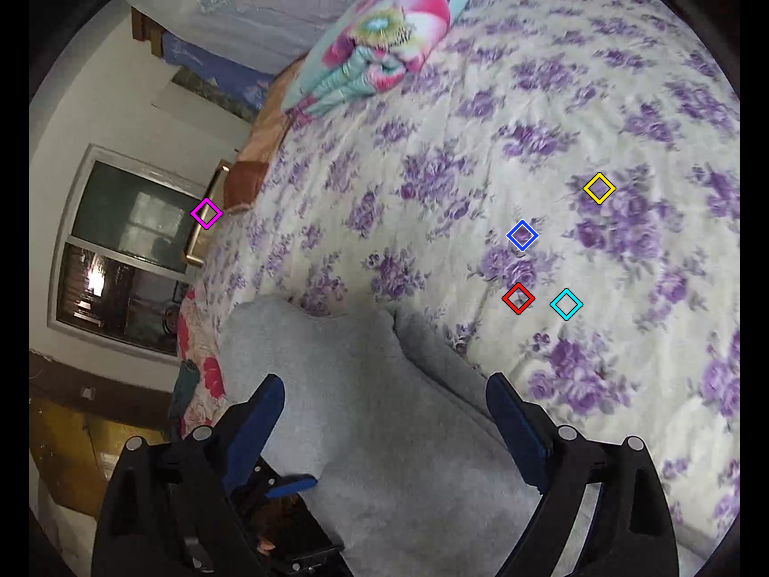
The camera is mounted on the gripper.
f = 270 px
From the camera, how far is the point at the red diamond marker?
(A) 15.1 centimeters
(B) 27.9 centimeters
(A) 15.1 centimeters
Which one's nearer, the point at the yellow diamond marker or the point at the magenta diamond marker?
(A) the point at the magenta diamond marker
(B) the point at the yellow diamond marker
(B) the point at the yellow diamond marker
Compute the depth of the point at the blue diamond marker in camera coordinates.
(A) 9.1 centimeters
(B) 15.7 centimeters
(B) 15.7 centimeters
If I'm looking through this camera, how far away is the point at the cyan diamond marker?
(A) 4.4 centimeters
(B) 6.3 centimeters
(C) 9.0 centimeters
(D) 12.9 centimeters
(D) 12.9 centimeters
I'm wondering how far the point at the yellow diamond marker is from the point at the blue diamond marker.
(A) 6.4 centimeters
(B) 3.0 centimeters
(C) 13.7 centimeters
(A) 6.4 centimeters
